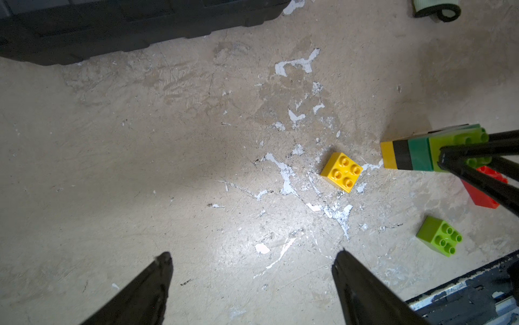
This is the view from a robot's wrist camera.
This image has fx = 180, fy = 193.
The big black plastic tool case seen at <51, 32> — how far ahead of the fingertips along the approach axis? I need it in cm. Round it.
approx. 11 cm

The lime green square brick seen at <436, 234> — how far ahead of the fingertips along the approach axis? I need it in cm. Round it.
approx. 10 cm

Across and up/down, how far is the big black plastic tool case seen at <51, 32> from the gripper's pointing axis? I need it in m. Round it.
left by 0.16 m, up by 0.11 m

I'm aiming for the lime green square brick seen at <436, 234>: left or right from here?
right

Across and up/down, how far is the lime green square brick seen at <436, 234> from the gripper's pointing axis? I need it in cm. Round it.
right by 22 cm, down by 9 cm

